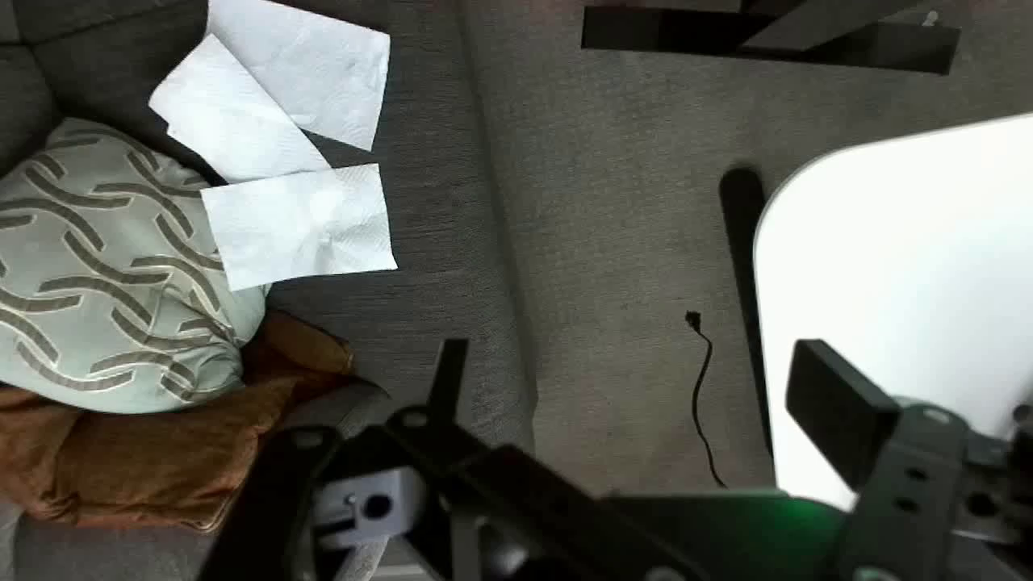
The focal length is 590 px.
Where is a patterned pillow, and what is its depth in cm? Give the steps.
Pixel: (127, 323)
Endpoints: (132, 140), (132, 412)
Apparent size = 412 - 140 = 272 px
True size ≈ 39.7 cm
Distance from the camera = focal length * true size / apparent size = 590 * 39.7 / 272 = 86.1 cm
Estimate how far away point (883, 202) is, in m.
0.459
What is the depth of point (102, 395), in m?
0.772
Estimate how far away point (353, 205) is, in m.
0.865
